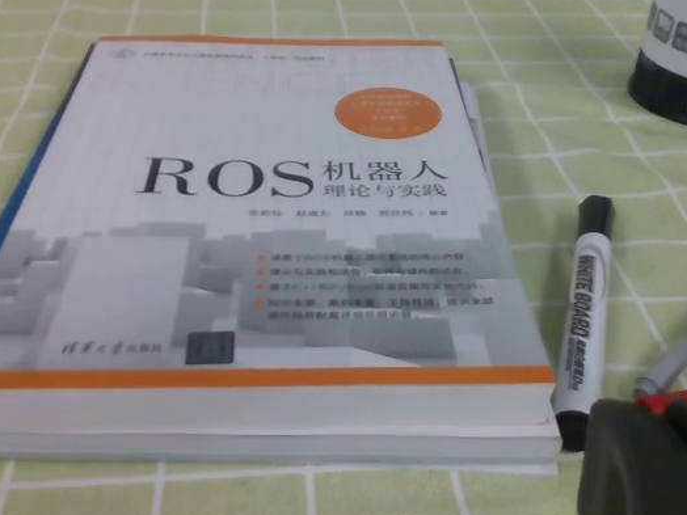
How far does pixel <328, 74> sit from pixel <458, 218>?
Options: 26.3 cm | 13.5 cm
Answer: 13.5 cm
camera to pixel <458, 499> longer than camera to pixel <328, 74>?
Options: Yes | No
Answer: No
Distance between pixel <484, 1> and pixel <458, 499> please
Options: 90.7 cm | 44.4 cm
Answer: 44.4 cm
